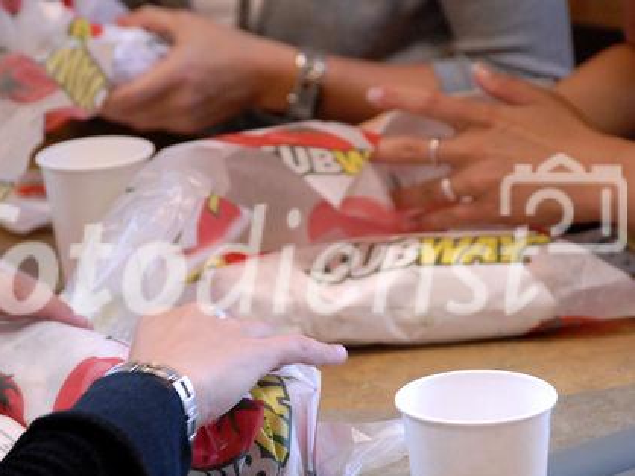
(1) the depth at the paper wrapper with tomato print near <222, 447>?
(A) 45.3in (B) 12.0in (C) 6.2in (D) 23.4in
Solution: A
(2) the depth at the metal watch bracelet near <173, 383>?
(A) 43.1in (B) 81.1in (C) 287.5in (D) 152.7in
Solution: A
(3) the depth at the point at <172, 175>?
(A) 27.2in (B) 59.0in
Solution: B
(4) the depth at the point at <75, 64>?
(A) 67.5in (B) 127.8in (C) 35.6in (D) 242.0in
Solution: A
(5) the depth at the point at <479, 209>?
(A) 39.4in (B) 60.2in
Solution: B
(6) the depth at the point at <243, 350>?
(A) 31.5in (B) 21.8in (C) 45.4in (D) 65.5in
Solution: C
